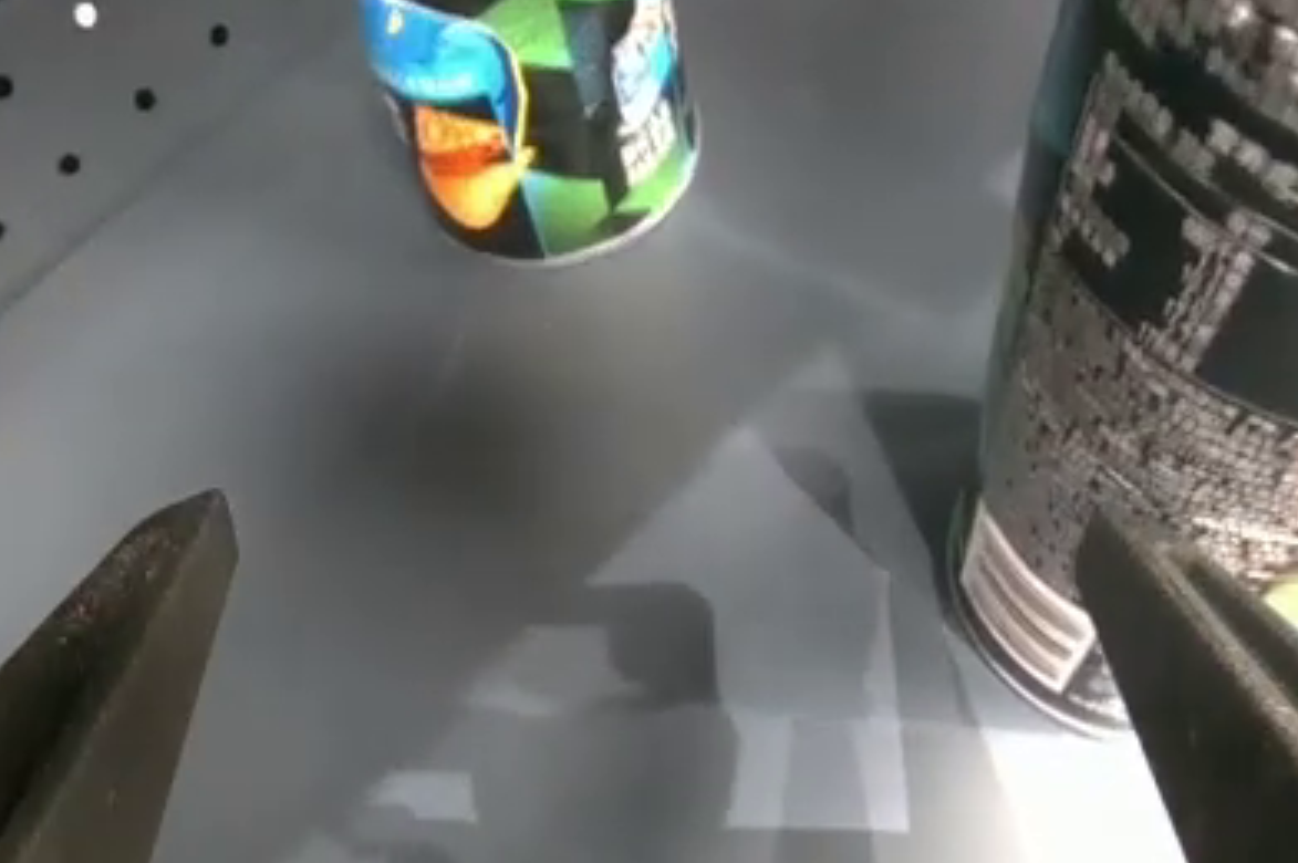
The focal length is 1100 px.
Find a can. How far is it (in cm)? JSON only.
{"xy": [529, 71], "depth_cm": 19.7}
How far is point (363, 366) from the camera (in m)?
0.246
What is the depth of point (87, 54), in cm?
25.8
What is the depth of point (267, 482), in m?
0.240
